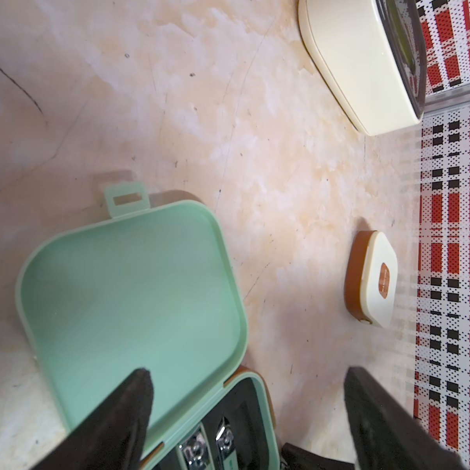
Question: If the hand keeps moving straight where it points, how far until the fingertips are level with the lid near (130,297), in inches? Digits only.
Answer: 1.7

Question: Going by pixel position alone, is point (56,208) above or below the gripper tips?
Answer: above

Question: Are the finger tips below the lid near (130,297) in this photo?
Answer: yes

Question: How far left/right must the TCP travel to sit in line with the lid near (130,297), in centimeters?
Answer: left by 5.9

